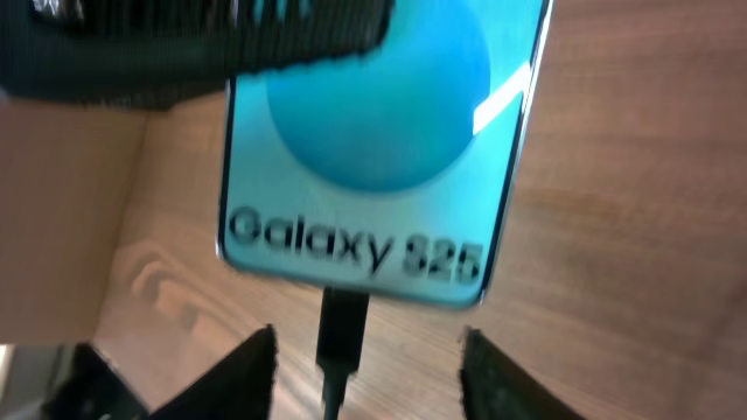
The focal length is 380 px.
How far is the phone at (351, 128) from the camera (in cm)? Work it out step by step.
Physical size ≈ 7.2 cm
Edges: (228, 108), (518, 156)
Size in pixels = √((518 - 228)² + (156 - 108)²) = 294 px
Depth = focal length × physical size / size in pixels = 380 × 7.2 / 294 = 9.3 cm
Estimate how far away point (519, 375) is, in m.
0.070
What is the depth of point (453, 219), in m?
0.087
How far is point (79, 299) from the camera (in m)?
0.716
